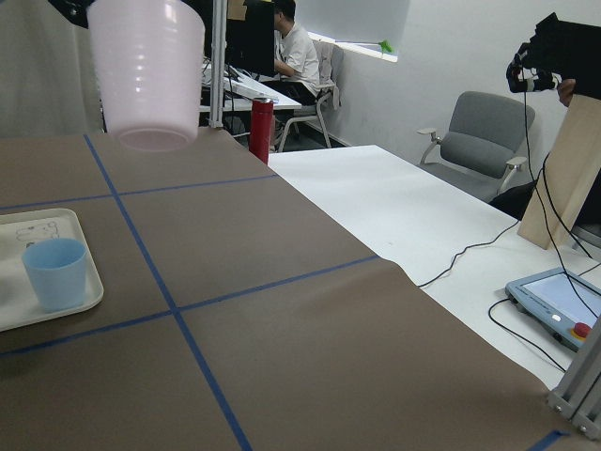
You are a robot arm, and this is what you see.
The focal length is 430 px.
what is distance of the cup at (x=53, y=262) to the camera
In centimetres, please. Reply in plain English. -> The distance between the lens and the cup at (x=53, y=262) is 60.7 cm.
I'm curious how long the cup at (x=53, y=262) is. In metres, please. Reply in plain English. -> Measured along its longest side, the cup at (x=53, y=262) is about 0.098 m.
